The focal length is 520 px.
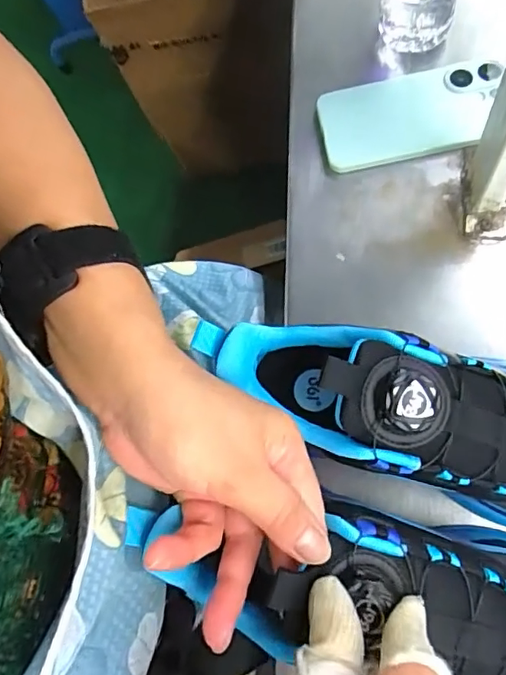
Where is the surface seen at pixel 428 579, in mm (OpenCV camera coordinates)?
(84, 110, 248)

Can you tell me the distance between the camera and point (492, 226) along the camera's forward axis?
1.209 feet

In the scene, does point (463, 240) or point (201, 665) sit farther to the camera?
point (463, 240)

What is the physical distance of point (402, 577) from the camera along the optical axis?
9.66 inches

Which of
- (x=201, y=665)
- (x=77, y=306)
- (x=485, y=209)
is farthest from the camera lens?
(x=485, y=209)

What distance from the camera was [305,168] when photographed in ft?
1.40

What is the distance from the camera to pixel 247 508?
0.22 metres

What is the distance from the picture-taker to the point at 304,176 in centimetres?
42.1

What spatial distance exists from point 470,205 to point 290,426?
0.791 ft

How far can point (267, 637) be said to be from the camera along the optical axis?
0.26 m

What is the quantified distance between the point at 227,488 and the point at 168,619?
0.17 meters

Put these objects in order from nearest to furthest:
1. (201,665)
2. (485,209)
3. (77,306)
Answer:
(77,306)
(201,665)
(485,209)

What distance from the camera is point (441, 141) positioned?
390 mm

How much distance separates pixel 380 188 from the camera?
1.305ft

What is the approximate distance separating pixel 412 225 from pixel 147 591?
0.29 metres

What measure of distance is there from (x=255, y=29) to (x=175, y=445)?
2.503 feet

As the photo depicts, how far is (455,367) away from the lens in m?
0.27

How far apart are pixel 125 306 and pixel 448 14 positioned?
0.38 metres

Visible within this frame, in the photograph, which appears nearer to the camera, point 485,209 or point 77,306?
point 77,306

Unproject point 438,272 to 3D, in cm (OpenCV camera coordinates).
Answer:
(14.3, -5.3, 37.8)

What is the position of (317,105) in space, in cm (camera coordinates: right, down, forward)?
(5.7, -20.2, 41.8)

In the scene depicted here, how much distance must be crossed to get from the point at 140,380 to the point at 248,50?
2.540 ft
